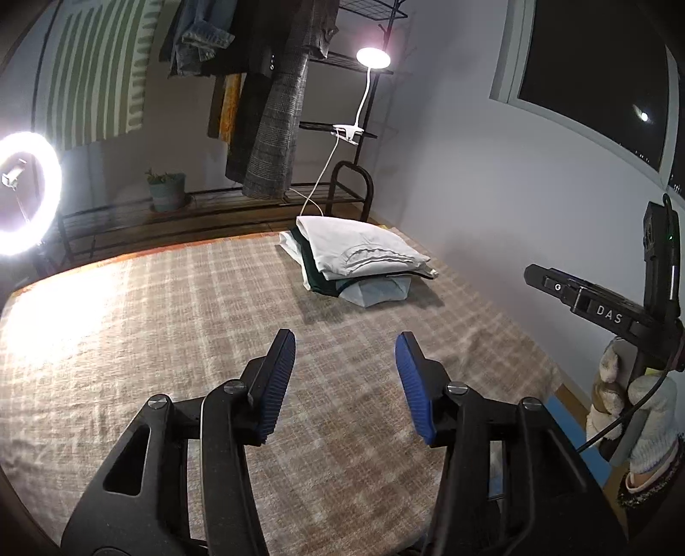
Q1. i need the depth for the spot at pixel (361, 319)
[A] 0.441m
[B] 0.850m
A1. [A]

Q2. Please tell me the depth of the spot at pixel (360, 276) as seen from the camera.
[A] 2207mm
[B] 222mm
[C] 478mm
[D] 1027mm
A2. [C]

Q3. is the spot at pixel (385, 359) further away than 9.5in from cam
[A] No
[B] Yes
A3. [B]

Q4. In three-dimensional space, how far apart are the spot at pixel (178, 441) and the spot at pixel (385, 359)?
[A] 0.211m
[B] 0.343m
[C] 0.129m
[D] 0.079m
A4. [B]

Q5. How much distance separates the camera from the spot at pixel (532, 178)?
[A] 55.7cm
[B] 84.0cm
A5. [B]

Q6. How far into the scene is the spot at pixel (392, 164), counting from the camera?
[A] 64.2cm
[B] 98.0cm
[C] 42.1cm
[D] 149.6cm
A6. [D]

